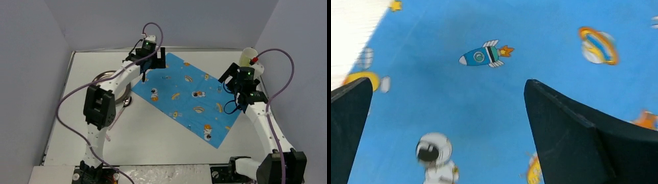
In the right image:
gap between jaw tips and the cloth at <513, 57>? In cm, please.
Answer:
14.5
